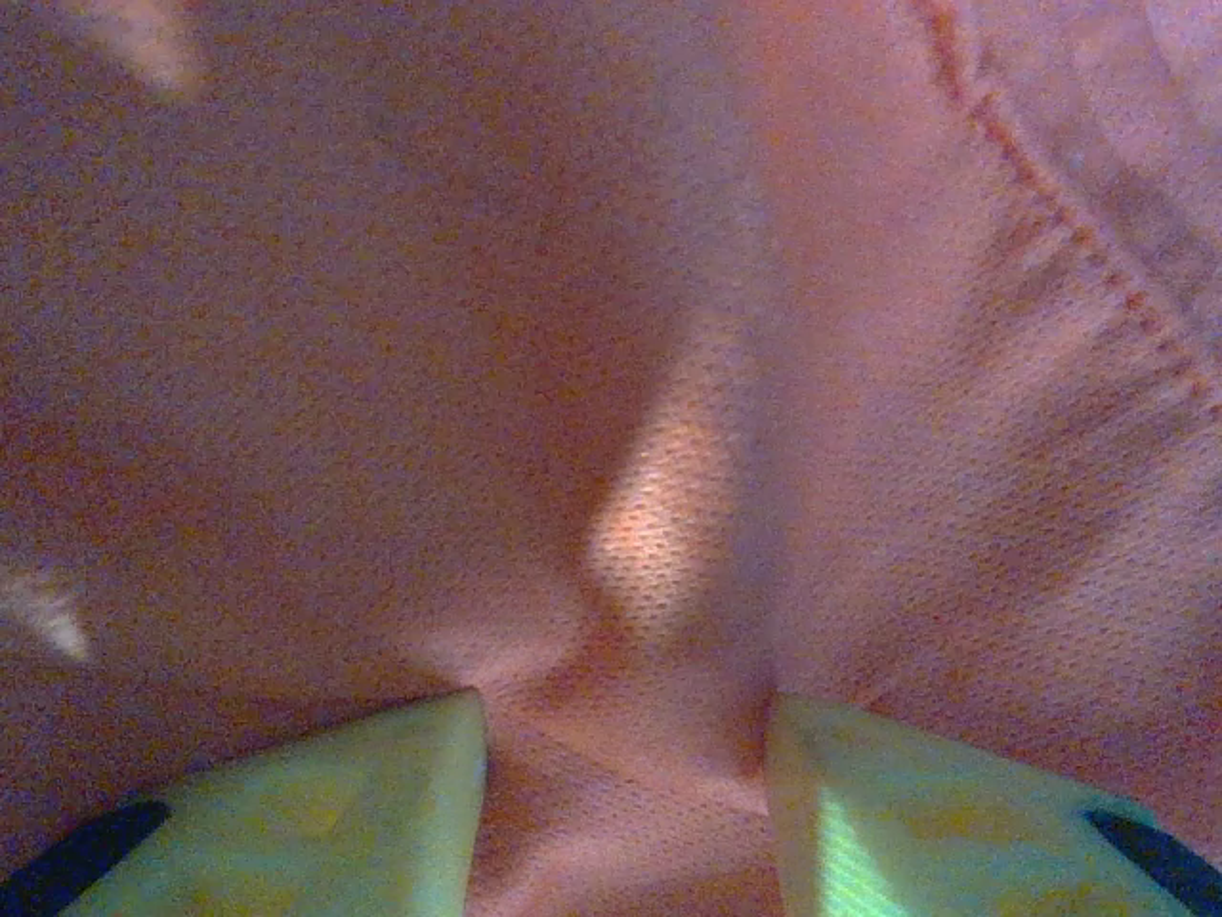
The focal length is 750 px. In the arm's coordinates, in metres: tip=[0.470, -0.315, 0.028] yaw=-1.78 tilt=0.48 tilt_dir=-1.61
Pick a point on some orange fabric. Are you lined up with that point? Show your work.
Orange fabric: at (631, 367)
Spot straight below the gripper: (621, 730)
Error right in the picture ≈ 0.001 m
Error up in the picture ≈ 0.046 m
Picture right, in the arm's axes = (cos(yaw), sin(yaw)) = (cos(-1.78), sin(-1.78)) = (-0.208, -0.978)
Picture up, in the arm's axes = (-sin(yaw), cos(yaw)) = (0.978, -0.208)
Move = error right × picture right + error up × picture up = 0.001 × (-0.208, -0.978) + 0.046 × (0.978, -0.208) = (0.045, -0.011) m
Target = tip + move = (0.470, -0.315) + (0.045, -0.011) = (0.515, -0.326) m
Length of the move = √(0.045² + (-0.011)²) = 0.046 m
Lined up (within 0.02 m)? 0.046 ≥ 0.02, so no
